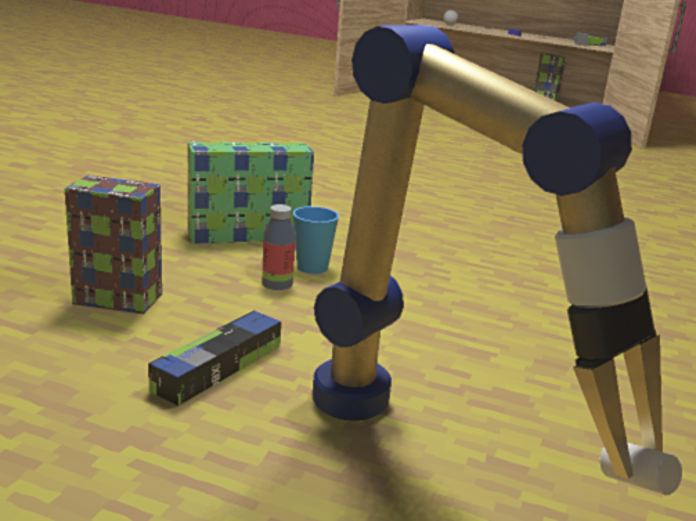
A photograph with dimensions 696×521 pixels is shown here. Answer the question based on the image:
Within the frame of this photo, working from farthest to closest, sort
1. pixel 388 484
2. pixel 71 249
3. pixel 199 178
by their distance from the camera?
pixel 199 178, pixel 71 249, pixel 388 484

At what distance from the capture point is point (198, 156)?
1.233 metres

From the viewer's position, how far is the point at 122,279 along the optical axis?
3.384ft

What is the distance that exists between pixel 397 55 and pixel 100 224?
515 mm

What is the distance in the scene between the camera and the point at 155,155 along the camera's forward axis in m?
1.762

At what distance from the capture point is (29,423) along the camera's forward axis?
0.810 m

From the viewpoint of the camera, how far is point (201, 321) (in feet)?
3.415

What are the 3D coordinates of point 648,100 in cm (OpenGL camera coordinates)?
(94.5, 50.6, -226.2)

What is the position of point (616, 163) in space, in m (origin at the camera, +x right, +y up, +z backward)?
(0.229, 0.083, -0.617)

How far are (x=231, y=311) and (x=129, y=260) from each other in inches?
6.15

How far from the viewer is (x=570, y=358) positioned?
1016 millimetres

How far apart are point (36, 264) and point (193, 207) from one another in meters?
0.252

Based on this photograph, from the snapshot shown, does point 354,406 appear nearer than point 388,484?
No

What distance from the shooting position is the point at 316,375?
0.870 metres

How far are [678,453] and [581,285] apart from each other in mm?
341

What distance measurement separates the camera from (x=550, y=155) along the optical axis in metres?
0.605

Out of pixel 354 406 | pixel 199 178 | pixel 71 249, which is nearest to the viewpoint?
pixel 354 406

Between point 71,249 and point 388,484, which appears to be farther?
point 71,249

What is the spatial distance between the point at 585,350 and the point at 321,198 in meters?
1.005

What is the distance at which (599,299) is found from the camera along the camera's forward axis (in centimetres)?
61.4

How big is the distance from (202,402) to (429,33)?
478mm

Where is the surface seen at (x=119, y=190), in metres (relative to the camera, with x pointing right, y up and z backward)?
(-0.299, 0.093, -1.003)
